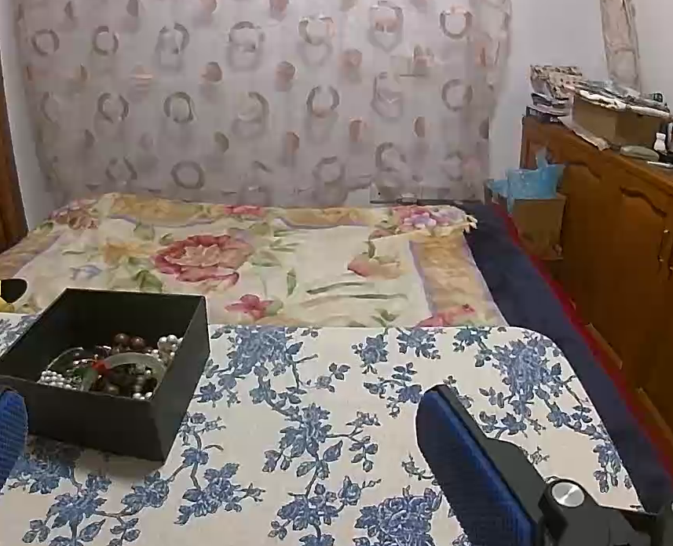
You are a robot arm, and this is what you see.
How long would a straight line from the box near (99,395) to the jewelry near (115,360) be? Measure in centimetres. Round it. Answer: 7
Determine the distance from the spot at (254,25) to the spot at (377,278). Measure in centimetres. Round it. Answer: 139
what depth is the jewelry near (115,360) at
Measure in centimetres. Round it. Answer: 32
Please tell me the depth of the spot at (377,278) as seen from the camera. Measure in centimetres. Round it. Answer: 115
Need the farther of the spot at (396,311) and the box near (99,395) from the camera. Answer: spot at (396,311)
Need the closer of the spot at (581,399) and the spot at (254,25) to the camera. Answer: spot at (581,399)
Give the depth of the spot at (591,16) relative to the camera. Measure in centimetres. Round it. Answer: 191
